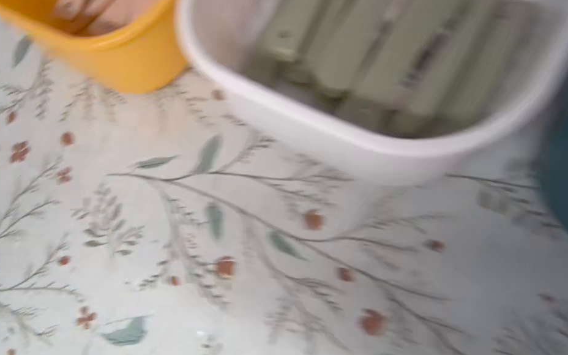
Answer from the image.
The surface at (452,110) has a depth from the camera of 23 centimetres.
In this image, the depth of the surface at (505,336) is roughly 21 centimetres.
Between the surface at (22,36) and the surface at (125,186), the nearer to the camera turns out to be the surface at (125,186).
